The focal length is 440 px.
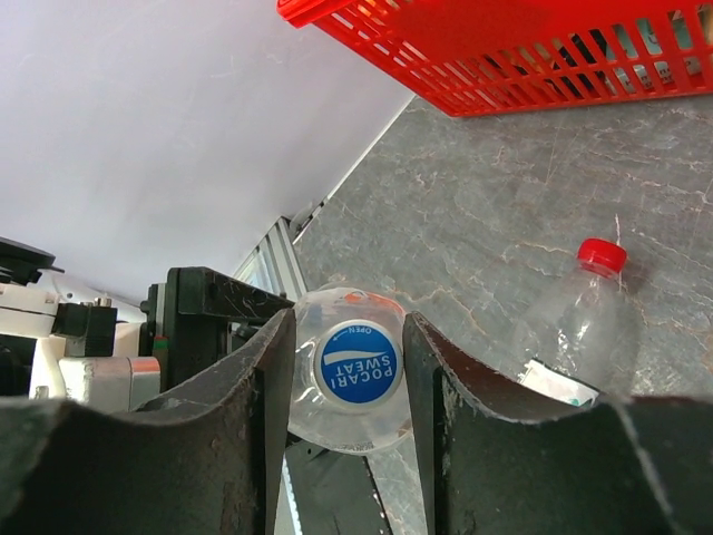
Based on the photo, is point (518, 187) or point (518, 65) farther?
point (518, 187)

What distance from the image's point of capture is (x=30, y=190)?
0.610 meters

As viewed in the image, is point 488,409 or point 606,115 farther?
point 606,115

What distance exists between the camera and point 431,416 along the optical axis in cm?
8.8

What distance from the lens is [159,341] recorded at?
191 mm

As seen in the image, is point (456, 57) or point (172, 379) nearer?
point (172, 379)

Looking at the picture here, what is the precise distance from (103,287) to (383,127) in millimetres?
555

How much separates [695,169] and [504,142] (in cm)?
18.2

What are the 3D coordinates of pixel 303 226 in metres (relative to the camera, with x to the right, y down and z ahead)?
(-0.085, -0.070, 0.726)

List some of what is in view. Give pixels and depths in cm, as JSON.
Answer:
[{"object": "red cap", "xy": [602, 255], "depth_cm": 31.3}]

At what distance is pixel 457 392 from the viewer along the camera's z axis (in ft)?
0.268

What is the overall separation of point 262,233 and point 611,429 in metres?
0.775

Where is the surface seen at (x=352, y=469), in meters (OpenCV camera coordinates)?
(-0.002, 0.213, 0.461)

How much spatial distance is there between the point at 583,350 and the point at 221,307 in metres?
0.242

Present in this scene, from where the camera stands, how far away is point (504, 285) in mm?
410

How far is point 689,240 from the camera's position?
31.4 centimetres

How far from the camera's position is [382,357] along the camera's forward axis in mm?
145

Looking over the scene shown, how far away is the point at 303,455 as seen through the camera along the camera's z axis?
518 millimetres
